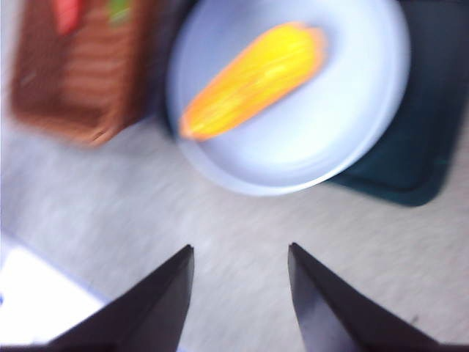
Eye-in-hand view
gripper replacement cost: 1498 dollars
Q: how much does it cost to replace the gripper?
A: replacing the gripper costs 1498 dollars.
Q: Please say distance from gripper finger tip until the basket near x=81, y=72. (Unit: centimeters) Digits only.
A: 39.3
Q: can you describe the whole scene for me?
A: it's a blurry view of a grey speckled surface, with two dark gripper fingers at the bottom. a pale round dish holding a yellow-orange object sits partly over something dark, and a brown container with red and green things in it is at the top left.
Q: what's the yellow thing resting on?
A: it's resting on a pale, round plate.
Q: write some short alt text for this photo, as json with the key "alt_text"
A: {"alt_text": "blurry view past two dark gripper fingers of a yellow corn-like object on a pale round plate, with a brown container nearby"}
